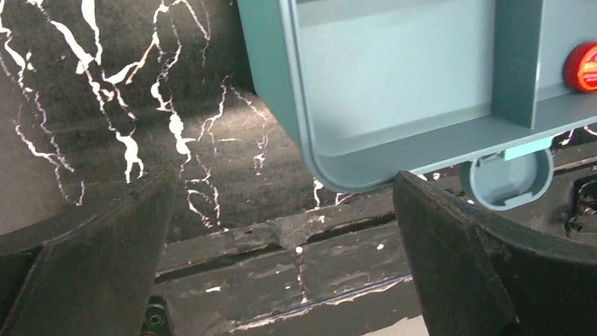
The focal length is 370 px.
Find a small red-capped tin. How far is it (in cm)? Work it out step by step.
Location: (589, 68)
Opposite edges: (590, 42), (590, 91)
Apparent span = 91 - 42 = 49 px
True span ~ 2.5 cm
Depth = focal length * true span / apparent span = 370 * 2.5 / 49 = 18.9 cm
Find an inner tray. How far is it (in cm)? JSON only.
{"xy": [408, 56], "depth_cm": 16.1}
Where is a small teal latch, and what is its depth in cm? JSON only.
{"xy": [542, 144], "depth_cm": 17.8}
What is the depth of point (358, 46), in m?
0.154
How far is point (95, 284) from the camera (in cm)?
8.9
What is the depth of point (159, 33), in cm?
22.7
